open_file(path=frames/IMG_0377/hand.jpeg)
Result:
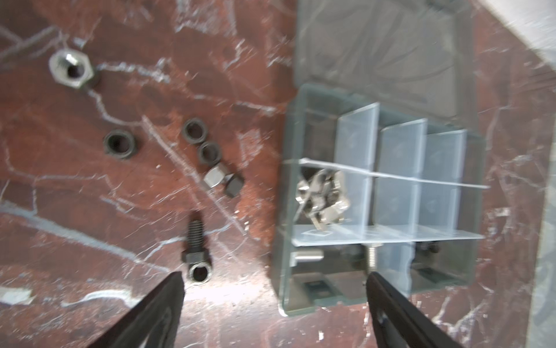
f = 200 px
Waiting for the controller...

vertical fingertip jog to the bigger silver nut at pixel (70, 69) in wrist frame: Up by 87 mm
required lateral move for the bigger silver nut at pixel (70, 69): Left
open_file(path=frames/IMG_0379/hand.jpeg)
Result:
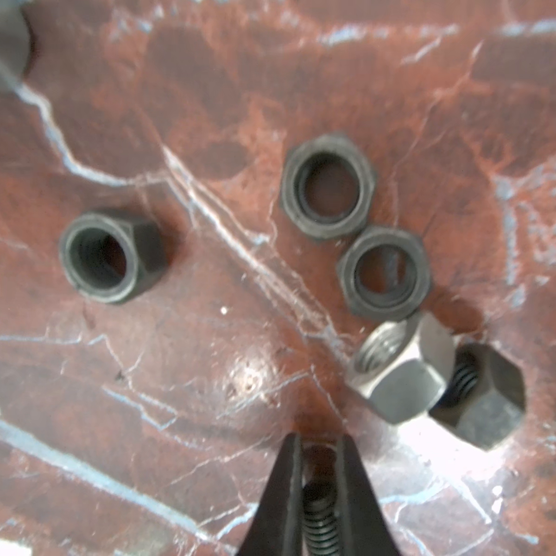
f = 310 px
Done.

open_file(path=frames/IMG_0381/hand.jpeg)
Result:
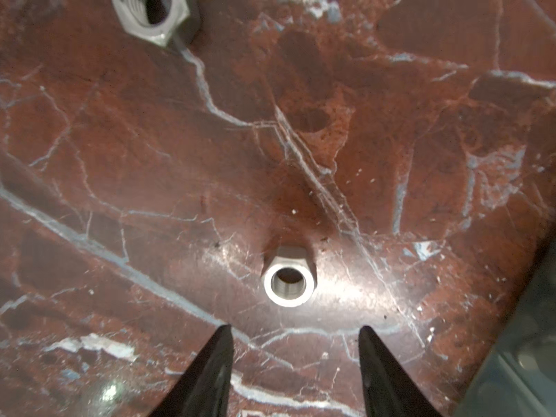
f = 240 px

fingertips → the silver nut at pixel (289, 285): 29 mm
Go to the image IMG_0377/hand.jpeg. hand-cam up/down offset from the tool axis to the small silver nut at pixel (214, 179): Up by 6 mm
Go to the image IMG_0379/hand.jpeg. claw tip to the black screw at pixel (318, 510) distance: 14 mm
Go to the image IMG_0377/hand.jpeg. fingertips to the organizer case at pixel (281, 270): 87 mm
